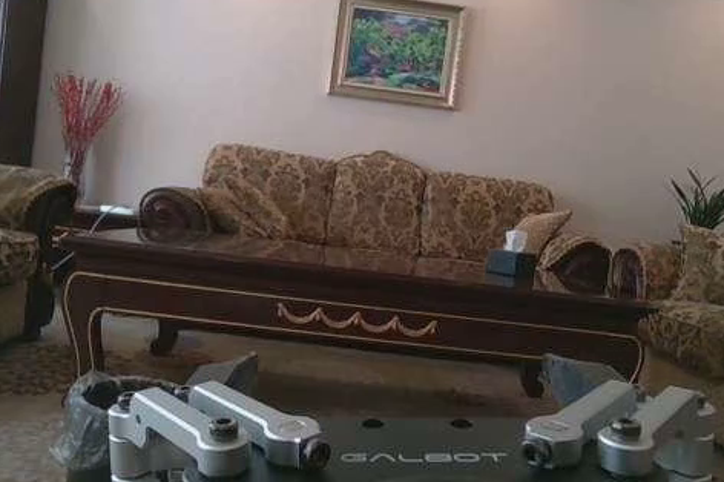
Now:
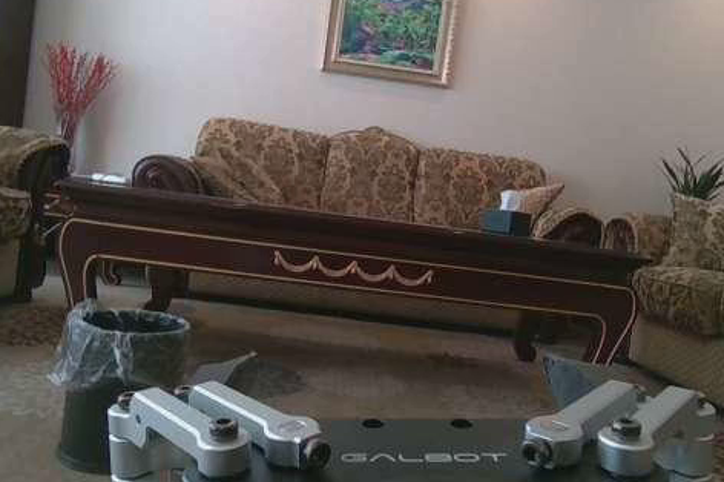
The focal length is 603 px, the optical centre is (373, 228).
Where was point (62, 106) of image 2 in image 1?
[70, 134]
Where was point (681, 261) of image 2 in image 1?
[690, 295]
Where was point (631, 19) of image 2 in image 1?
[639, 38]
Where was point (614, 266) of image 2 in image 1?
[621, 315]
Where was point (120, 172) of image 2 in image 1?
[128, 203]
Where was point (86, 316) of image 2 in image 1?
[87, 391]
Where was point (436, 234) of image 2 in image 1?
[438, 285]
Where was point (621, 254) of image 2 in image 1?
[628, 300]
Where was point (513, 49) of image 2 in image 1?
[520, 71]
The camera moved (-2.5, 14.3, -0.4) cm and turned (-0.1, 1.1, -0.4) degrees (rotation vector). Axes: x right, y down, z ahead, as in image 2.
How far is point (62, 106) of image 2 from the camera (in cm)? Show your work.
Same point in image 1: (70, 134)
Lens distortion: small
Corrected for the turn = (70, 134) rotated by (0.1, -1.1, 0.4) degrees = (56, 130)
Parallax in y = 130 - 106 = 24 px
Pixels from centre = 130 - 228 = -98 px
Depth = (focal length × move down - pixels from centre × move ahead) / parallax = (603 × 14.3 - (-98) × (-0.4)) / 24 = (8622.9 - 39.2) / 24 = 8583.7 / 24 = 357.7 cm
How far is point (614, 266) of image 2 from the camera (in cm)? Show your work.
Same point in image 1: (621, 315)
Lens distortion: small
Corrected for the turn = (621, 315) rotated by (0.1, -1.1, 0.4) degrees = (607, 315)
Parallax in y = 315 - 266 = 49 px
Pixels from centre = 315 - 228 = 87 px
Depth = (focal length × move down - pixels from centre × move ahead) / parallax = (603 × 14.3 - 87 × (-0.4)) / 49 = (8622.9 - (-34.8)) / 49 = 8657.7 / 49 = 176.7 cm
